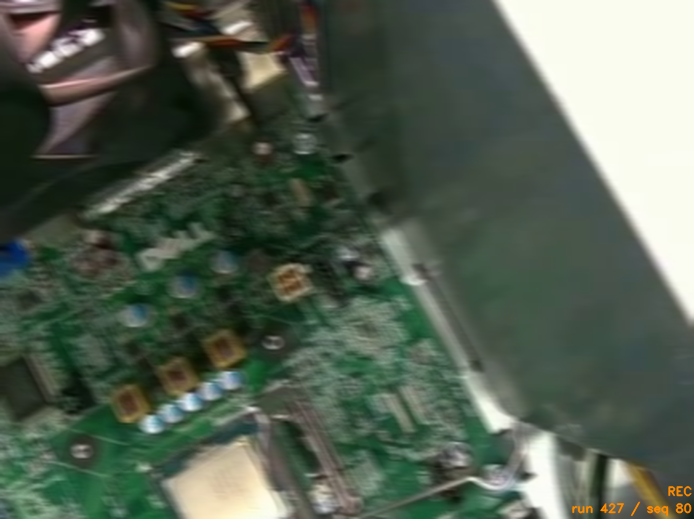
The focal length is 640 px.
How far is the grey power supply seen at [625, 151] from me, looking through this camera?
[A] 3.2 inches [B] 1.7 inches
A
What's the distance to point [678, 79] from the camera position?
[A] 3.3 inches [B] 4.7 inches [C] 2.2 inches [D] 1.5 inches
A
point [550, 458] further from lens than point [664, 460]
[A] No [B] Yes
B
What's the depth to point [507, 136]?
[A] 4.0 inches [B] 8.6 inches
A
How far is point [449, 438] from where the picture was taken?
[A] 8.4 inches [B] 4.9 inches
A
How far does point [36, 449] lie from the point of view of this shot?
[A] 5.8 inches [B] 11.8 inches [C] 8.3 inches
C
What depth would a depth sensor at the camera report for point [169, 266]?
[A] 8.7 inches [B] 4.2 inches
A
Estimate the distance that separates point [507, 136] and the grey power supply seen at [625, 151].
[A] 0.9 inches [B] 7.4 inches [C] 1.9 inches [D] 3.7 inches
A
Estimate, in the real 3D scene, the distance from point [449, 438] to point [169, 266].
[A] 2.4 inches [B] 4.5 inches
B
